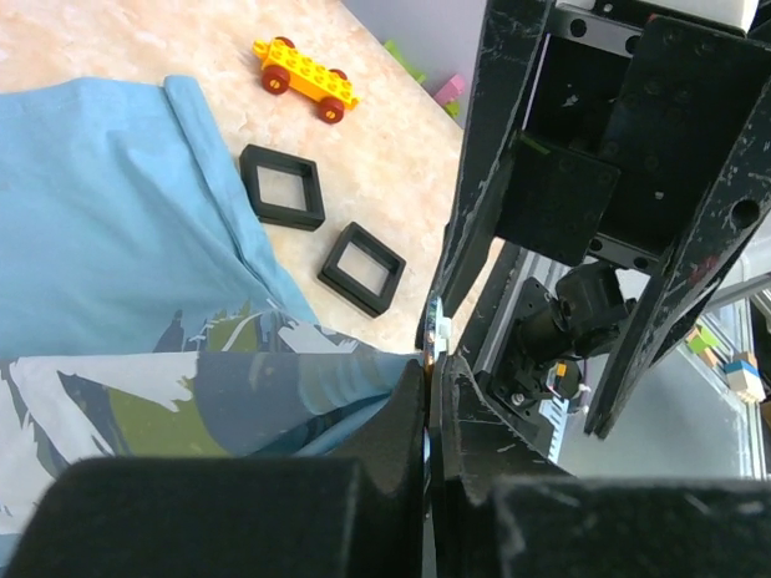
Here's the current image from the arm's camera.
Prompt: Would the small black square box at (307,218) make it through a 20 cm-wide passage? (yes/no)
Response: Yes

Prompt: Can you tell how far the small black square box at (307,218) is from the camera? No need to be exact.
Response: 0.50 m

